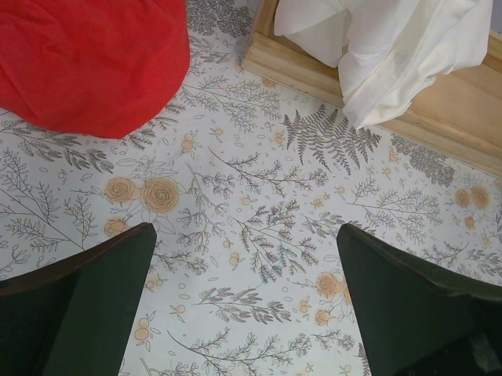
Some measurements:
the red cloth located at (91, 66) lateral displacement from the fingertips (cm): left 16
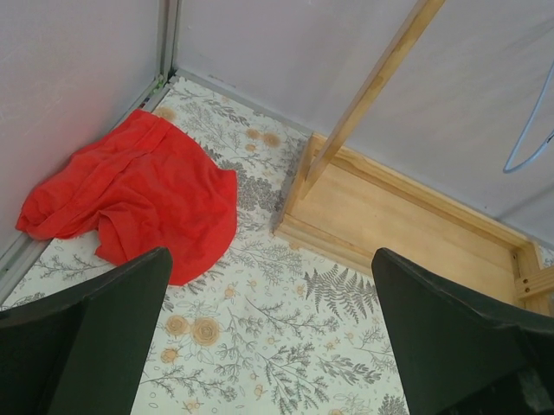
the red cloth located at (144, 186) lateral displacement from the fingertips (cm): left 19
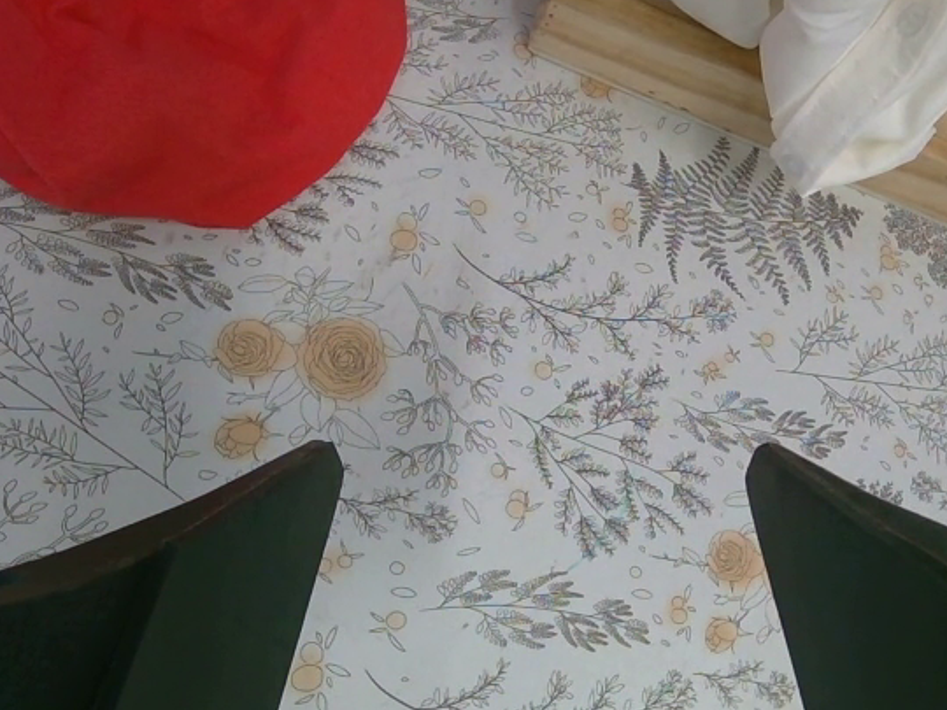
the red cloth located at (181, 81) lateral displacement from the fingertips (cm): left 15
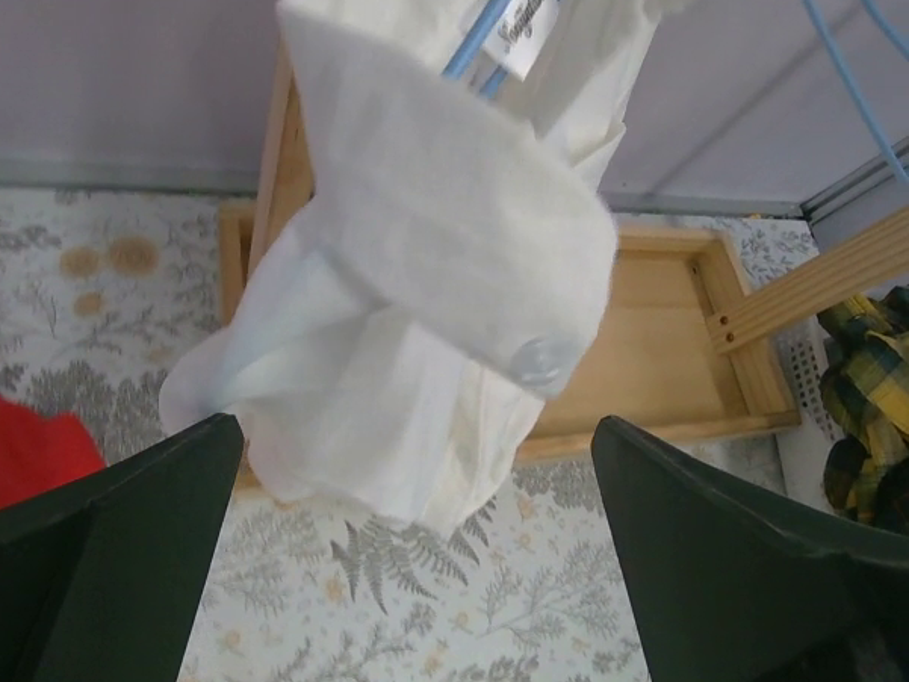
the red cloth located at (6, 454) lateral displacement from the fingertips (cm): left 28
